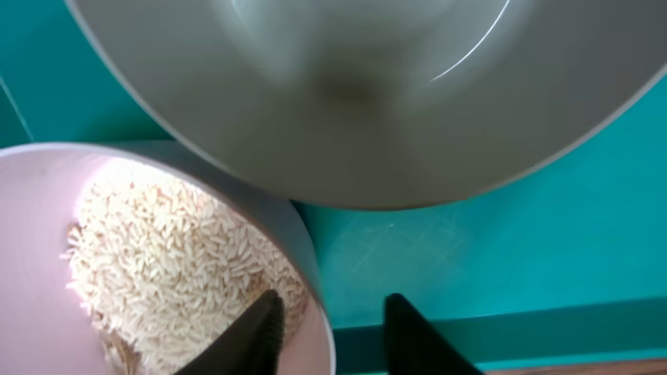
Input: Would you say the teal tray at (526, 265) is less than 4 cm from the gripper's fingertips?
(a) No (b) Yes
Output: a
